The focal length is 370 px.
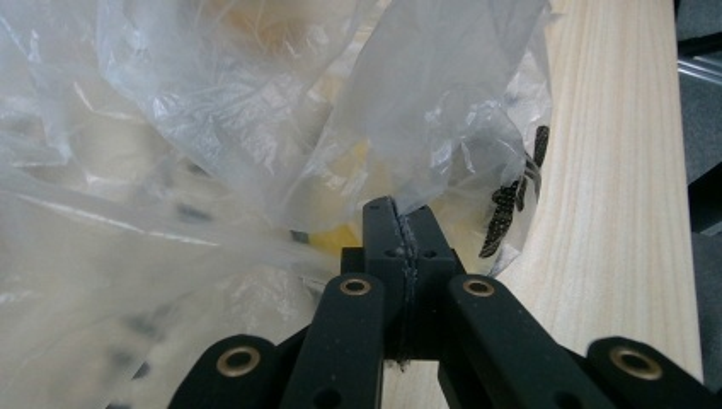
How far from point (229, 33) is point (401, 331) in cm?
14.9

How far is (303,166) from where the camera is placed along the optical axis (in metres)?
0.133

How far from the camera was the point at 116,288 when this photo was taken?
0.397 ft

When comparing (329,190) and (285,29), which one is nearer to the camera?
(329,190)

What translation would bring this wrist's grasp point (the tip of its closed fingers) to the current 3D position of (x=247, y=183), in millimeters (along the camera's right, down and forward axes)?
(-49, -15, 16)

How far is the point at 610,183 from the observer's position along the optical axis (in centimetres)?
15.4

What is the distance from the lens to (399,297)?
0.079 metres

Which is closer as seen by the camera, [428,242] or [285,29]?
[428,242]

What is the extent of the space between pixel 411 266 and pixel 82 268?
11.2 cm

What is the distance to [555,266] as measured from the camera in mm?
138

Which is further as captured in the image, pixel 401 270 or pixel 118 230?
pixel 118 230

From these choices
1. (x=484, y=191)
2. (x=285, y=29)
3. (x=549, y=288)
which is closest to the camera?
(x=484, y=191)

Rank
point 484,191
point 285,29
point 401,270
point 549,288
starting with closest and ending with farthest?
point 401,270, point 484,191, point 549,288, point 285,29

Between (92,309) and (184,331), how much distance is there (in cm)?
3.1

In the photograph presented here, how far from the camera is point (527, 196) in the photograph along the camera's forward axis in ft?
0.377

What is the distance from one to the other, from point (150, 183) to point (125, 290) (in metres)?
0.036

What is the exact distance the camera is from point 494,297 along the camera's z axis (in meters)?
0.069

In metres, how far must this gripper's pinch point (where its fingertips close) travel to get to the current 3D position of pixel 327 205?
0.024

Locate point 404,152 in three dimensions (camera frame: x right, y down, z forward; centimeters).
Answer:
(1.3, -1.6, 11.3)

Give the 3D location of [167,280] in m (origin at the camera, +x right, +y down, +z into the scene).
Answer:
(-0.064, 0.025, 0.123)

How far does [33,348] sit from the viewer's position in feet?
0.369

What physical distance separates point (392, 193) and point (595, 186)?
97mm

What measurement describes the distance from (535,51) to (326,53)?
0.098 meters

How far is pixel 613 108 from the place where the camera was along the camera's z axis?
0.558 feet

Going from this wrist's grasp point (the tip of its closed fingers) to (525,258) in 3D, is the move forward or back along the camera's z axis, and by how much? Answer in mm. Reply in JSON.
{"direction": "forward", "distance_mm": 24}

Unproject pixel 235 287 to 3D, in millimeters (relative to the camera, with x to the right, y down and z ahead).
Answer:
(-36, 24, 106)

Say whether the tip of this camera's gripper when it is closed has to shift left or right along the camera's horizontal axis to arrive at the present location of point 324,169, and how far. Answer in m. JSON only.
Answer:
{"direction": "left", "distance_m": 0.022}
